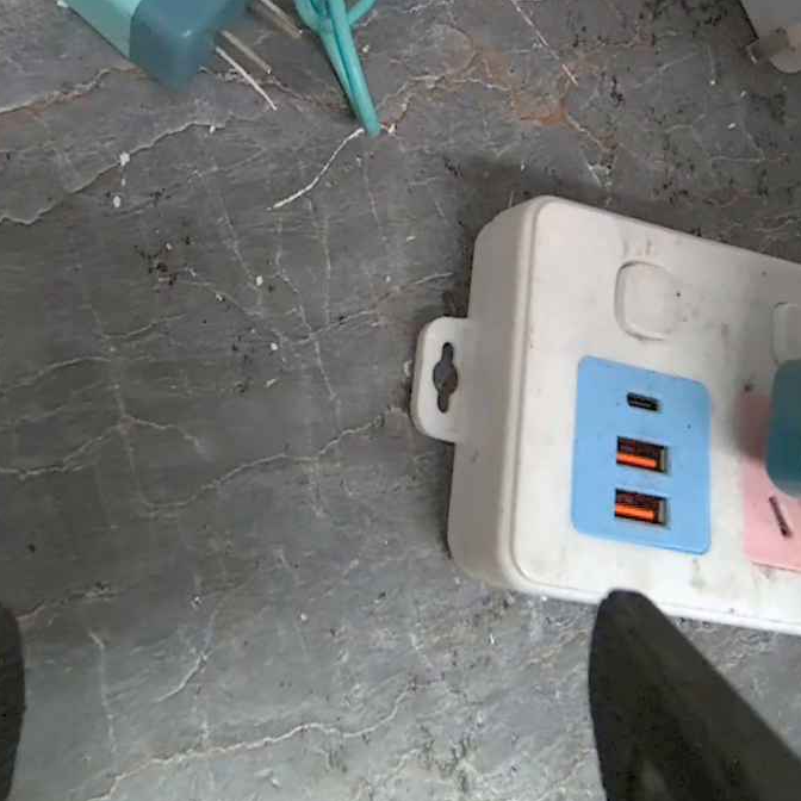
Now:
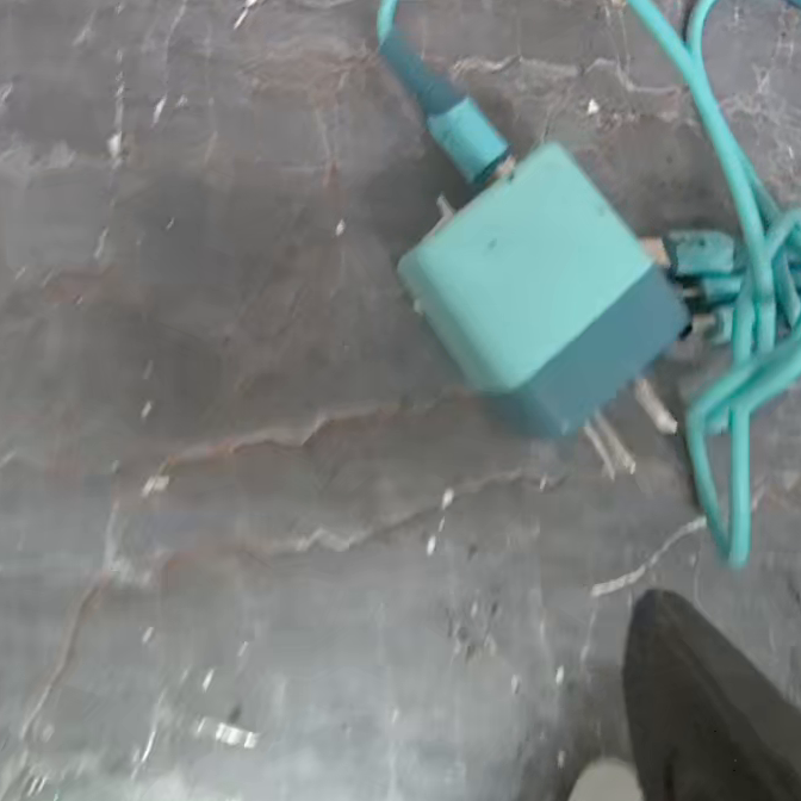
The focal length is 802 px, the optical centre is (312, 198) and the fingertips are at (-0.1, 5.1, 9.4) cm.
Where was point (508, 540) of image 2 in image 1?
[189, 181]
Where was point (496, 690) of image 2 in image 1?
[202, 306]
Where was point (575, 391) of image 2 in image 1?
[187, 1]
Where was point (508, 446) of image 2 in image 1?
[174, 105]
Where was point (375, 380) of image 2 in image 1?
[33, 74]
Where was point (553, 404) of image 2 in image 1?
[170, 18]
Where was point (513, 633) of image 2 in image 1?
[209, 256]
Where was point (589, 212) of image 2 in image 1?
out of view
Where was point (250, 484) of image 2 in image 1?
out of view
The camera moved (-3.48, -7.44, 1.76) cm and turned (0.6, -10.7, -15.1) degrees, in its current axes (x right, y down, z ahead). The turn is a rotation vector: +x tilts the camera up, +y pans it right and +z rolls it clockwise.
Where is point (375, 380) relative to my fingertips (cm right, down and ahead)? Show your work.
Same point in image 1: (33, 74)
Lens distortion: small
With the camera's turn undone = (33, 74) rotated by (-0.6, 10.7, 15.1) degrees = (229, 41)
Parallax in y = 41 - 380 = -339 px
Pixels from centre = 41 - 198 = -157 px
Depth = (focal length * move down - pixels from centre * move ahead) / parallax = (802 * (-7.44) - (-157) * 1.76) / (-339) = (-5966.88 - (-276.32)) / (-339) = -5690.56 / (-339) = 16.8 cm
Right of the camera ≈ 1.3 cm
Down from the camera ≈ 3.6 cm
From the fingertips = (right, down, depth) - fingertips = (1.3, 3.6, 16.8) - (-0.1, 5.1, 9.4) = (1.4, -1.5, 7.4) cm
Between the fingers? no
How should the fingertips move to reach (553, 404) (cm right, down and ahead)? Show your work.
Same point in image 1: (170, 18)
Lens distortion: small
With the camera's turn undone = (170, 18) rotated by (-0.6, 10.7, 15.1) degrees = (370, 18)
Parallax in y = 18 - 404 = -386 px
Pixels from centre = 18 - 198 = -180 px
Depth = (focal length * move down - pixels from centre * move ahead) / parallax = (802 * (-7.44) - (-180) * 1.76) / (-386) = (-5966.88 - (-316.8)) / (-386) = -5650.08 / (-386) = 14.6 cm
Right of the camera ≈ 4.4 cm
Down from the camera ≈ 3.5 cm
From the fingertips = (right, down, depth) - fingertips = (4.4, 3.5, 14.6) - (-0.1, 5.1, 9.4) = (4.5, -1.6, 5.2) cm
Between the fingers? no
